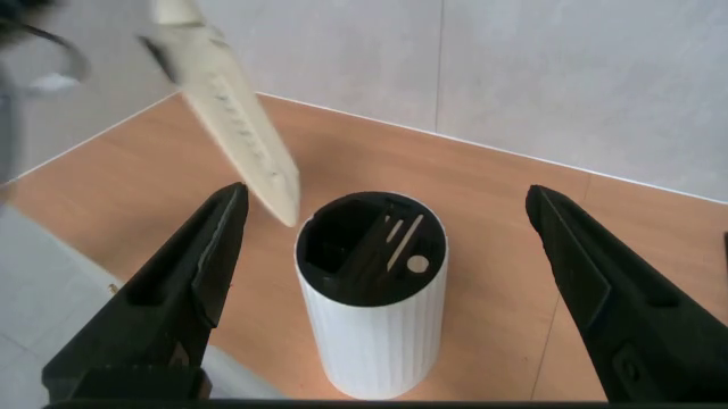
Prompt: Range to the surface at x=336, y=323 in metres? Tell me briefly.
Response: That's 0.343 m.

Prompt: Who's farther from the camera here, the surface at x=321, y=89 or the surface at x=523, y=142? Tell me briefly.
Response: That would be the surface at x=321, y=89.

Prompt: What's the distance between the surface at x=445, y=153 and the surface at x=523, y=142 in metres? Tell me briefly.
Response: Best guess: 0.162 m.

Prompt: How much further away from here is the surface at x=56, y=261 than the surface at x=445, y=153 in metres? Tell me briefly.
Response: About 0.140 m further away.

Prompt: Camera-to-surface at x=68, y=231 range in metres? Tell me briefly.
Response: Around 0.748 m.

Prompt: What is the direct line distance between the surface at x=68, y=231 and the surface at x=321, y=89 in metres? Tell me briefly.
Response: My estimate is 0.622 m.

